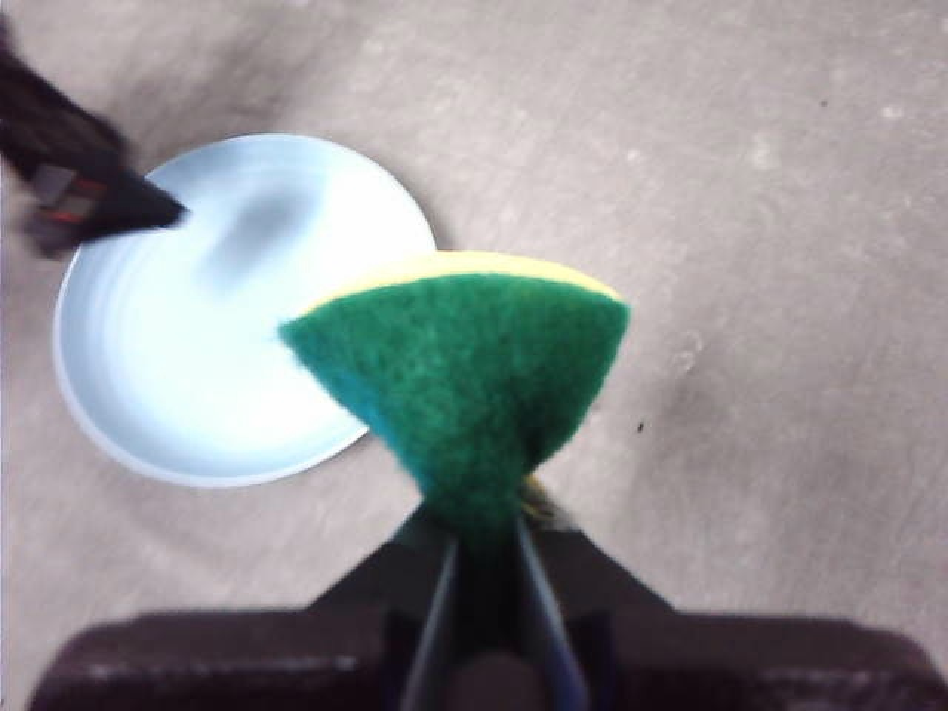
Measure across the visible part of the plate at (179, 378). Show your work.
True size ≈ 19.9 cm
Opposite edges: (167, 480), (297, 136)
Size in pixels = sqrt((297 - 167)^2 + (480 - 136)^2) = 368 px
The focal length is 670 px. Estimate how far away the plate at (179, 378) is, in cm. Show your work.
Depth = focal length * true size / size in pixels = 670 * 19.9 / 368 = 36.2 cm
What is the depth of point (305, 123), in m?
0.418
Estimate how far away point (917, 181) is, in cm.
39.0
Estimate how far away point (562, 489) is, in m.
0.332
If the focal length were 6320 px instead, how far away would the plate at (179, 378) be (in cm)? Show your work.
Depth = focal length * true size / size in pixels = 6320 * 19.9 / 368 = 341.8 cm
